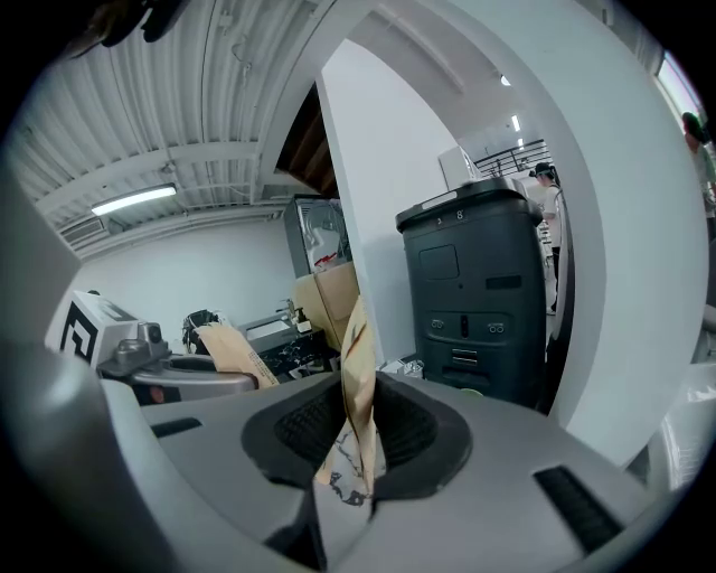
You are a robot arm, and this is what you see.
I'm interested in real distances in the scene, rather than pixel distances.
How far is pixel (345, 141) away from pixel (446, 329)?
43.3 inches

pixel (322, 300) further than 20 inches from cam
Return a boolean.
true

What depth does the camera see pixel (356, 147) at?
32.6 inches

Depth estimate for pixel (345, 141), please.
30.8 inches

what depth is pixel (515, 280) at
16.7 inches

How long would a straight line from pixel (337, 131) to pixel (285, 180) be?
71.8 inches

